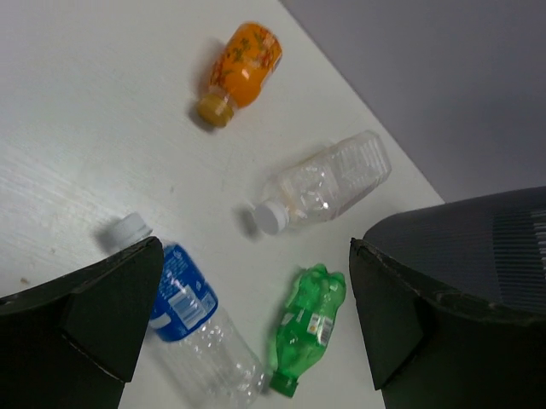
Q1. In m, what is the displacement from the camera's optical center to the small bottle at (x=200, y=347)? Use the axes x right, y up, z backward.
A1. (-0.059, -0.124, -0.296)

